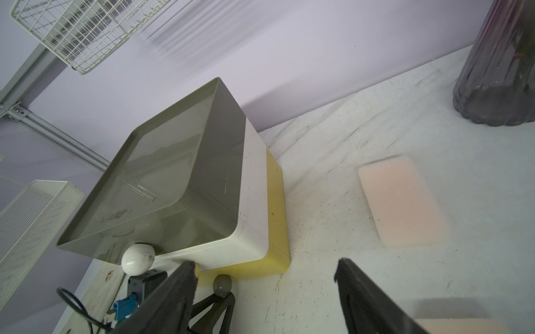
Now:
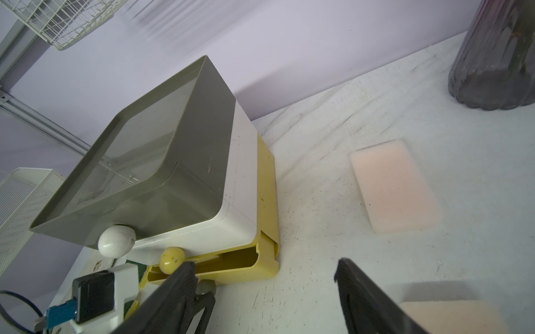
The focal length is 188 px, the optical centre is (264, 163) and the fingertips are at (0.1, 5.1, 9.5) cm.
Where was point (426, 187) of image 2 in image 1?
[434, 203]
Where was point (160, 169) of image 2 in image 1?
[183, 195]
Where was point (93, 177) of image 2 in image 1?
[114, 195]
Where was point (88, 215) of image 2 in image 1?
[112, 234]
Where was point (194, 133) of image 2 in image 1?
[212, 156]
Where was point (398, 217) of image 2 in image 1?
[406, 233]
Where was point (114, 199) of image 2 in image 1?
[138, 221]
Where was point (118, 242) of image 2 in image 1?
[138, 260]
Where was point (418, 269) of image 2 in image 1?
[429, 285]
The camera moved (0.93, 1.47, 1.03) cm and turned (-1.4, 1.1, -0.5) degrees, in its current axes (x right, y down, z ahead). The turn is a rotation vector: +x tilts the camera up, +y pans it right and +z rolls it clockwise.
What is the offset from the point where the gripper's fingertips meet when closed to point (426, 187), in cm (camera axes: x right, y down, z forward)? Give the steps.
Same point in image 1: (434, 203)
Lens distortion: small, but non-square pixels can throw off triangulation
Estimated depth ≈ 22.2 cm
Right of the camera ≈ 19.3 cm
Down from the camera ≈ 2.7 cm
Offset = (right, down, depth) - fingertips = (19.3, 2.7, 22.2) - (0.1, 5.1, 9.5) = (19.2, -2.4, 12.7) cm
Between the fingers? no
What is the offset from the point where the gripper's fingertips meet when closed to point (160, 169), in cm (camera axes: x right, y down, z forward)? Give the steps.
Same point in image 1: (183, 195)
Lens distortion: small, but non-square pixels can throw off triangulation
Estimated depth ≈ 13.4 cm
Right of the camera = (x - centre x) * depth / focal length = (160 - 264) * 13.4 / 188 = -7.4 cm
Down from the camera = (y - centre y) * depth / focal length = (169 - 163) * 13.4 / 188 = 0.4 cm
Offset = (right, down, depth) - fingertips = (-7.4, 0.4, 13.4) - (0.1, 5.1, 9.5) = (-7.5, -4.7, 3.9) cm
Between the fingers? no
